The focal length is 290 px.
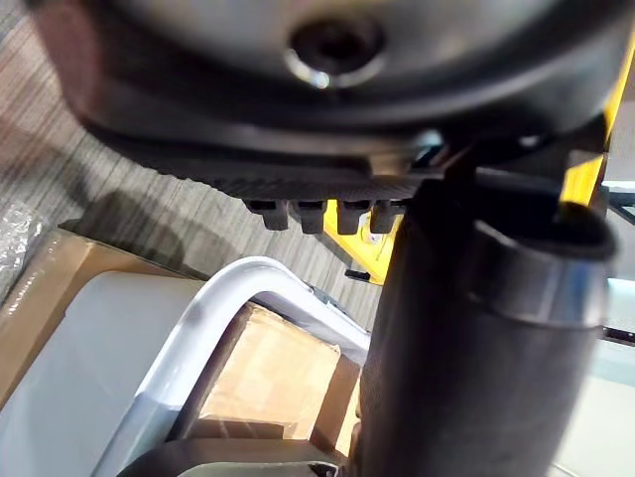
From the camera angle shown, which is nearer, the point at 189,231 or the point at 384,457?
the point at 384,457

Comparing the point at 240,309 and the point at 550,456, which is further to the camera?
the point at 240,309

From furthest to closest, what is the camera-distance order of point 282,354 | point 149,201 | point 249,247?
point 249,247 → point 149,201 → point 282,354

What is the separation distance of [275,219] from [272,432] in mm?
208

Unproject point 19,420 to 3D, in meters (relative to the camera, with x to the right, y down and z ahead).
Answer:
(-0.340, 0.170, 0.321)

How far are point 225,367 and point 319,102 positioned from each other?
0.205m

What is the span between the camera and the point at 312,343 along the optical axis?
28.9 centimetres

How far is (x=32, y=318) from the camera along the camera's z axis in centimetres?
42.9

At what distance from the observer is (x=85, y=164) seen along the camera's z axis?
56.7 cm

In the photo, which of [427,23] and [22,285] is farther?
[22,285]

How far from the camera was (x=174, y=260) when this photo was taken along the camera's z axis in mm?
742

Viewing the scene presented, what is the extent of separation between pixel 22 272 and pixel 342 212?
2.222 feet

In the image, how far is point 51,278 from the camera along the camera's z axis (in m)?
0.450

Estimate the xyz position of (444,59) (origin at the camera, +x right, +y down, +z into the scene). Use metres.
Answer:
(0.015, -0.027, 0.039)

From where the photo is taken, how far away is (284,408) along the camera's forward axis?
0.868 ft

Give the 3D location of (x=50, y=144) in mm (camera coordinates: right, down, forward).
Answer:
(-494, -208, 520)

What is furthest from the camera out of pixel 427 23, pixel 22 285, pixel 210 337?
pixel 22 285

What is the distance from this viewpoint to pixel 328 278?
130.5 cm

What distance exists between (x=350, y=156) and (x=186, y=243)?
0.797 meters

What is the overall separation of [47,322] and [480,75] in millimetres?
554

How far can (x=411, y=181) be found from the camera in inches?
2.39

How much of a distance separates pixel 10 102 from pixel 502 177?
0.732 metres

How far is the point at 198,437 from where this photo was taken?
0.200 meters
